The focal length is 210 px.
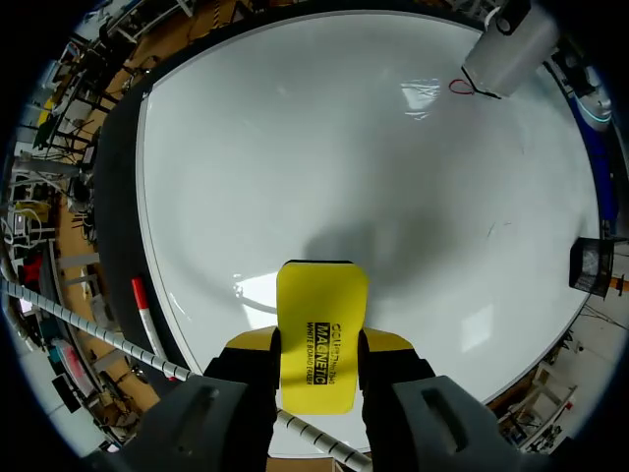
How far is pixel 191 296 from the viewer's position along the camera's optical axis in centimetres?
16.8

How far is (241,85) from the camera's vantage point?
154 mm

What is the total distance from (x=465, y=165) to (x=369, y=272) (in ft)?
0.44

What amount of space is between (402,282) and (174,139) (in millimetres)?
262

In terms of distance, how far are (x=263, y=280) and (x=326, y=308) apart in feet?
0.27

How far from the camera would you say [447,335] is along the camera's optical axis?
156mm

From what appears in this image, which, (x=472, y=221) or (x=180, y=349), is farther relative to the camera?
(x=180, y=349)

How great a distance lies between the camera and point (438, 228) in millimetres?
152

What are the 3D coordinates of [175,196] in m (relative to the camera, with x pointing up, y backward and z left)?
(0.043, -0.163, 0.140)

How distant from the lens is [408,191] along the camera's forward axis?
15.2cm

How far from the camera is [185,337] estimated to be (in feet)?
0.56

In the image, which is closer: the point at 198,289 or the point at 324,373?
the point at 324,373

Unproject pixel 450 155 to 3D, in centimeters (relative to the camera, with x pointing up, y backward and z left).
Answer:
(7.6, -14.7, -11.7)

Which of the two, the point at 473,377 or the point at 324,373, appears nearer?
the point at 324,373

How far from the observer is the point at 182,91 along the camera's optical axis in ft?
0.52

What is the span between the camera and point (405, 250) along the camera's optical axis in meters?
0.15

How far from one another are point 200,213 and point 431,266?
206 millimetres

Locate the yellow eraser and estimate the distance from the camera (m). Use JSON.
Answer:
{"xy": [322, 333], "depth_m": 0.097}
